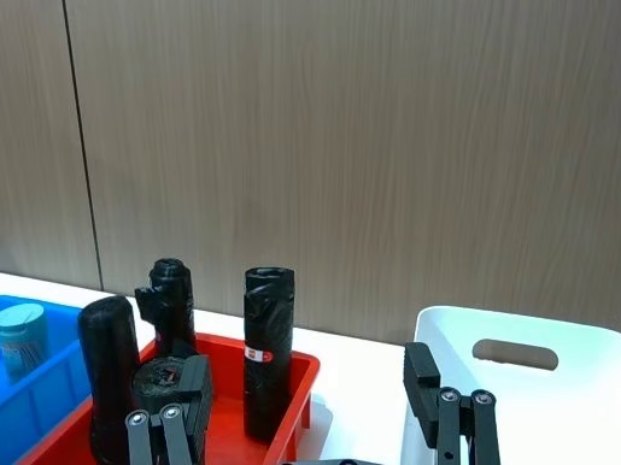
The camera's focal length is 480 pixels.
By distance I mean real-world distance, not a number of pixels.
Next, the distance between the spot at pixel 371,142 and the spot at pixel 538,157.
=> approximately 0.178 metres
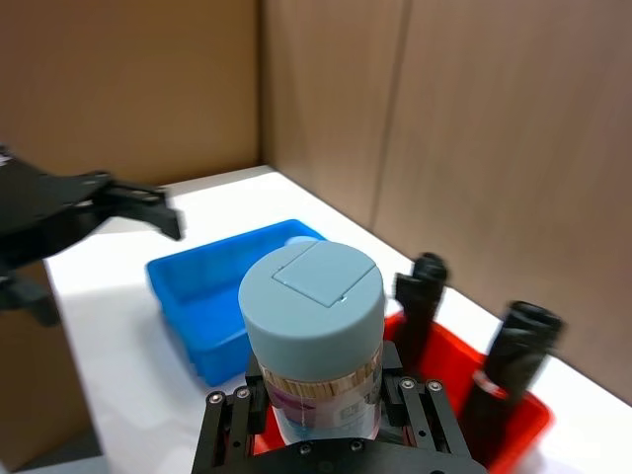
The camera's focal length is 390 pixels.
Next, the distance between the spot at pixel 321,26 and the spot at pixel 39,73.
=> approximately 0.468 metres
